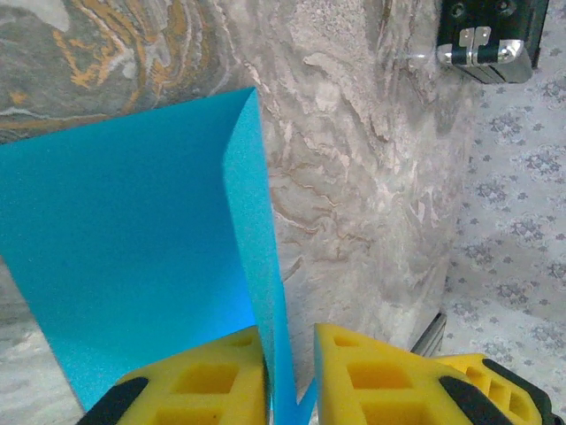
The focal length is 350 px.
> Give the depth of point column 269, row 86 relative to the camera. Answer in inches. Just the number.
5.6
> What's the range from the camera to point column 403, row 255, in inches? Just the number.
13.7
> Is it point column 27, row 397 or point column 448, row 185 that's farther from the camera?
point column 448, row 185
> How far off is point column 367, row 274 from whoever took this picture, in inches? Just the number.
10.9
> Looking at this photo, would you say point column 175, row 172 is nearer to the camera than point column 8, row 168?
nope
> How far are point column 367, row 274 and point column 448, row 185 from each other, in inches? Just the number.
9.8
